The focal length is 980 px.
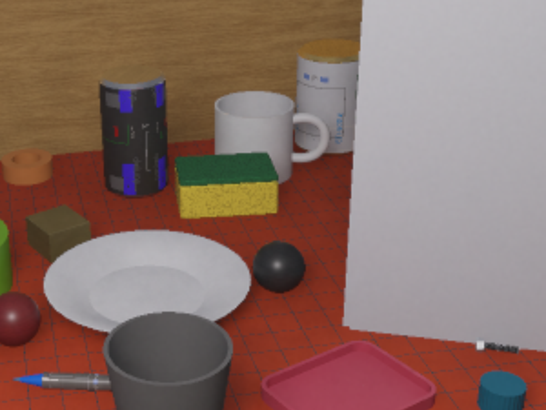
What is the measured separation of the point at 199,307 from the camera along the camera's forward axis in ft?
2.610

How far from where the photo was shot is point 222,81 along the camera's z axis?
1.357 metres

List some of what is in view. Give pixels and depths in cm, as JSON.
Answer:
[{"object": "mug", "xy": [264, 130], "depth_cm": 98.5}, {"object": "can", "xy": [133, 130], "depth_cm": 94.6}, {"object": "tray", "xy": [348, 394], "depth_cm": 70.3}]

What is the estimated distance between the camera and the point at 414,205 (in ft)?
2.398

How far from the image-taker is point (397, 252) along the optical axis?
0.749 meters

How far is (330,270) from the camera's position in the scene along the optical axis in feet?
2.835

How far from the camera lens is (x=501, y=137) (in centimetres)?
70.1

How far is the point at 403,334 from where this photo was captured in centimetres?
77.9

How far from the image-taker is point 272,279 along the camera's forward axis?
805 mm
